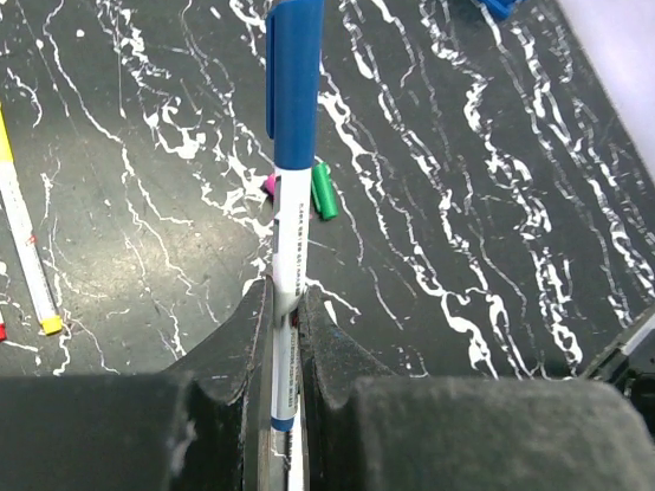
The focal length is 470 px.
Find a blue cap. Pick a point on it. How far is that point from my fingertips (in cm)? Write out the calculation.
Where the fingertips would meet: pixel (286, 295), depth: about 14.9 cm
Blue cap: pixel (296, 20), depth: about 10.7 cm
Forward = object depth - fingertip depth = 10.7 - 14.9 = -4.2 cm
Right of the fingertips: about 0.3 cm
Down from the fingertips: about -6.9 cm
Straight-line distance = sqrt(forward^2 + right^2 + down^2) = sqrt((-4.2)^2 + 0.3^2 + (-6.9)^2) = 8.1 cm
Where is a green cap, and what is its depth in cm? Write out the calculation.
Pixel: (322, 191)
Opposite edges: (317, 164), (328, 219)
Size in pixels = sqrt((328 - 317)^2 + (219 - 164)^2) = 56 px
Actual size: about 4.2 cm
Depth = focal length * actual size / size in pixels = 470 * 4.2 / 56 = 35.2 cm
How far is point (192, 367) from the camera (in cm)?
8.3
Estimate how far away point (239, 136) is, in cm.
33.6
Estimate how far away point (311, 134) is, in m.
0.12
